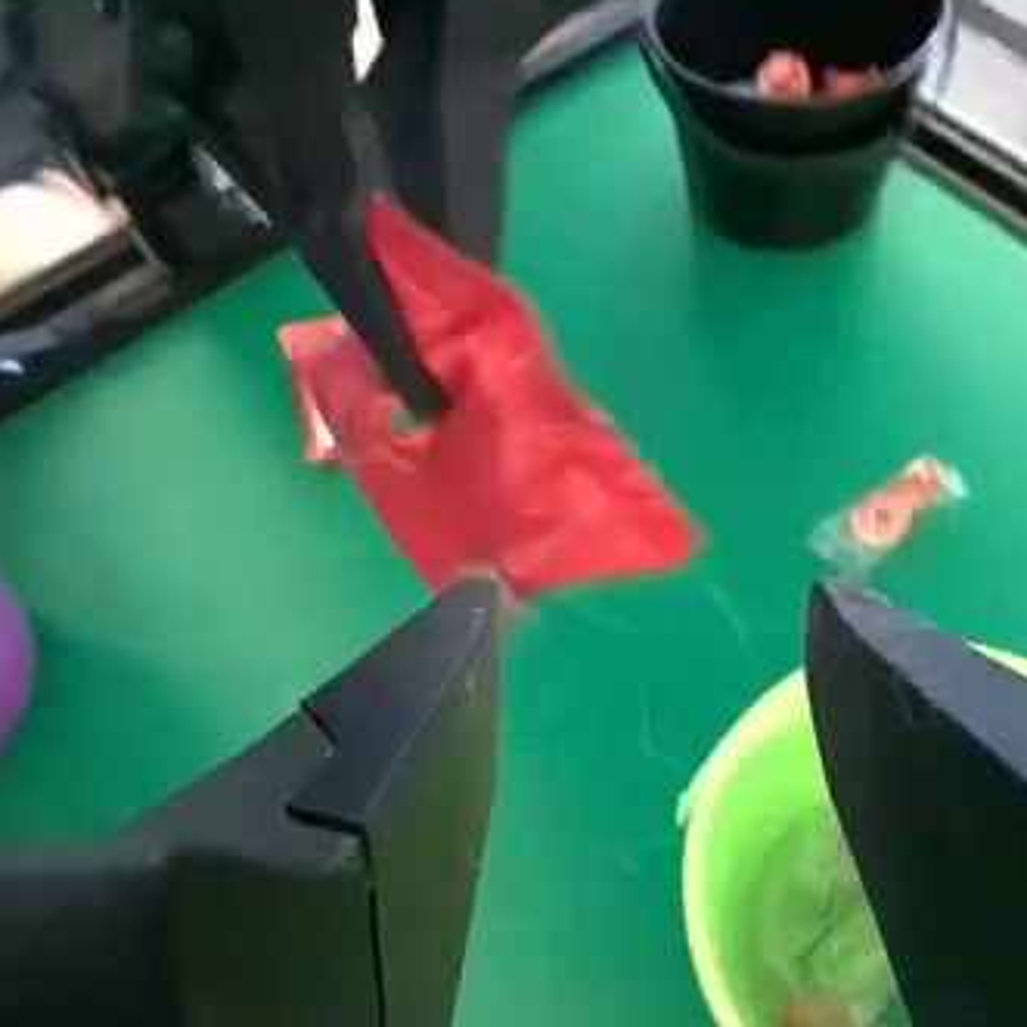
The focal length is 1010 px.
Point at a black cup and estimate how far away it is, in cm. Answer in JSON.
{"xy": [848, 4], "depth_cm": 54.5}
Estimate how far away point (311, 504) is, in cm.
50.7
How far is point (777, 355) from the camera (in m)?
0.52
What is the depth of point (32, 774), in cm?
44.7
